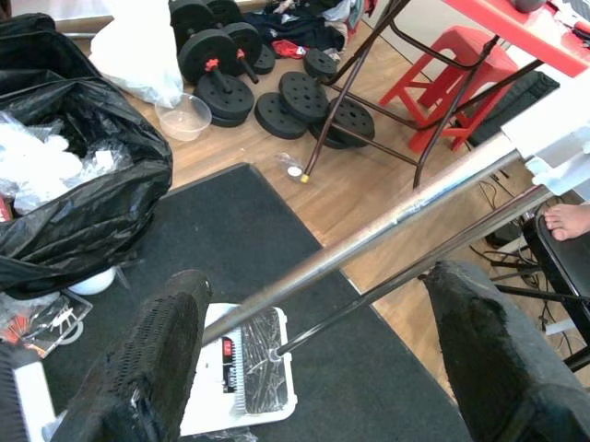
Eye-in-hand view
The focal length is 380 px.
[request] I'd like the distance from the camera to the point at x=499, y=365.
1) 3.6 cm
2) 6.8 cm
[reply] 2
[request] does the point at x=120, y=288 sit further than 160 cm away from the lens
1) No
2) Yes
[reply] 1
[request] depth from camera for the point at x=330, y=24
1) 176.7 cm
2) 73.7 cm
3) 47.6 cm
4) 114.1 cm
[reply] 1
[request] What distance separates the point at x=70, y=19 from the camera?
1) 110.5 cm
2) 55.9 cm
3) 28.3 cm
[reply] 1
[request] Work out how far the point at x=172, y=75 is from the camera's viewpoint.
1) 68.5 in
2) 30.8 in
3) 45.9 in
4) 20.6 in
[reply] 3
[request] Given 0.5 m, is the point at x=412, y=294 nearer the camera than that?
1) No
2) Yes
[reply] 1
